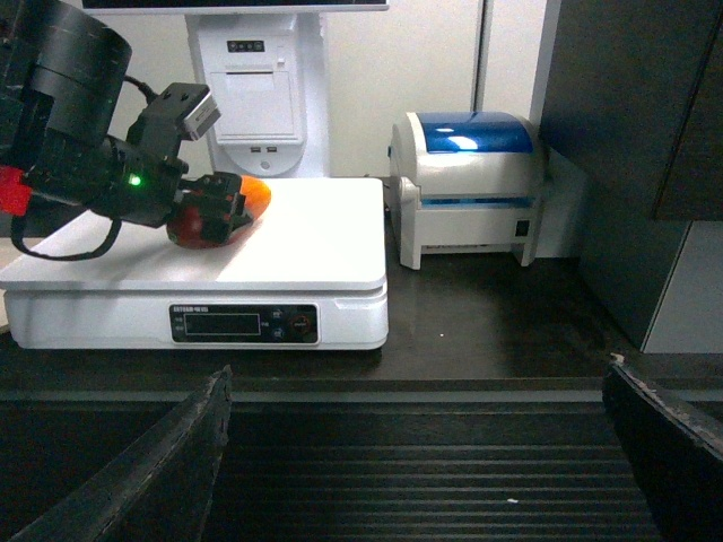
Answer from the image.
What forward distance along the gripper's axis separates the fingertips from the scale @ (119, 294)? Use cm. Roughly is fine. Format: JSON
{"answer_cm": 26}

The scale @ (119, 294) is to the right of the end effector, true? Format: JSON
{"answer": false}

